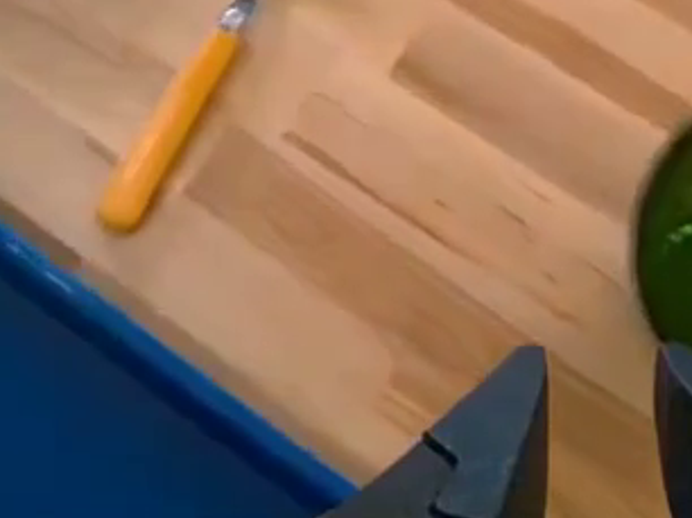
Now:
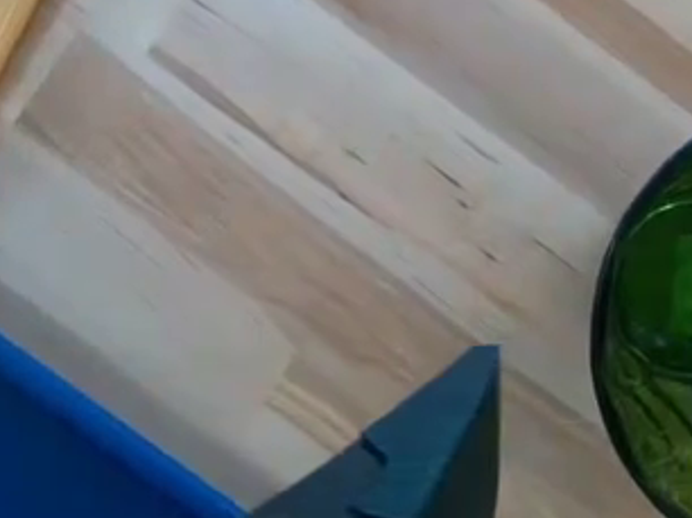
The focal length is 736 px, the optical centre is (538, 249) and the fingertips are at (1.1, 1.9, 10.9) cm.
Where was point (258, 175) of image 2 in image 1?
[367, 224]
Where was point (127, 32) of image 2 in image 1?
[268, 122]
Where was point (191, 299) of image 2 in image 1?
[314, 324]
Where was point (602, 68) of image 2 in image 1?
[633, 127]
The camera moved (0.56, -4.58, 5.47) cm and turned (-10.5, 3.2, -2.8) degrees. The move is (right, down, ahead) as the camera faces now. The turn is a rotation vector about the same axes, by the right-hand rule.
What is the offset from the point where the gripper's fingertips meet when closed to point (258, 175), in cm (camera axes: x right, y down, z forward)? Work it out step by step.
Match in image 1: (367, 224)
Lens distortion: small
With the camera's turn undone = (367, 224) rotated by (10.5, -3.2, 2.8) degrees = (323, 75)
Shift in y = 75 - 175 = -100 px
Pixels from centre = 75 - 249 = -174 px
Depth = (focal length × move down - pixels from centre × move ahead) / shift = (736 × (-4.58) - (-174) × 5.47) / (-100) = (-3370.88 - (-951.78)) / (-100) = -2419.1 / (-100) = 24.2 cm
Right of the camera = (x - centre x) × depth / focal length = (258 - 538) × 24.2 / 736 = -9.2 cm
Down from the camera = (y - centre y) × depth / focal length = (175 - 249) × 24.2 / 736 = -2.4 cm
From the fingertips = (right, down, depth) - fingertips = (-9.2, -2.4, 24.2) - (1.1, 1.9, 10.9) = (-10.3, -4.3, 13.3) cm
Between the fingers? no
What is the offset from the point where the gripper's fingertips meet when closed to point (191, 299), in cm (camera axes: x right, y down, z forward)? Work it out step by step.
Match in image 1: (314, 324)
Lens distortion: small
With the camera's turn undone = (314, 324) rotated by (10.5, -3.2, 2.8) degrees = (268, 177)
Shift in y = 177 - 299 = -122 px
Pixels from centre = 177 - 249 = -72 px
Depth = (focal length × move down - pixels from centre × move ahead) / shift = (736 × (-4.58) - (-72) × 5.47) / (-122) = (-3370.88 - (-393.84)) / (-122) = -2977.04 / (-122) = 24.4 cm
Right of the camera = (x - centre x) × depth / focal length = (191 - 538) × 24.4 / 736 = -11.5 cm
Down from the camera = (y - centre y) × depth / focal length = (299 - 249) × 24.4 / 736 = 1.7 cm
From the fingertips = (right, down, depth) - fingertips = (-11.5, 1.7, 24.4) - (1.1, 1.9, 10.9) = (-12.6, -0.2, 13.5) cm
Between the fingers? no
